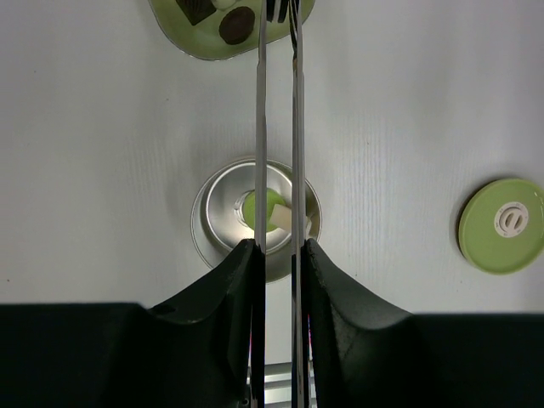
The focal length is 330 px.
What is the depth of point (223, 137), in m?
0.337
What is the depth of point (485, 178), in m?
0.380
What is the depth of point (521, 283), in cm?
41.5
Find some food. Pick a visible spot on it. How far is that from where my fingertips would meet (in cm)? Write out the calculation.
Where the fingertips would meet: at (278, 247), depth ~ 14.9 cm
Food: at (236, 25), depth ~ 30.5 cm
Forward = object depth - fingertip depth = 30.5 - 14.9 = 15.6 cm
Right of the fingertips ~ -3.8 cm
Down from the fingertips ~ -18.4 cm
Straight-line distance = sqrt(forward**2 + right**2 + down**2) = sqrt(15.6**2 + (-3.8)**2 + (-18.4)**2) = 24.4 cm
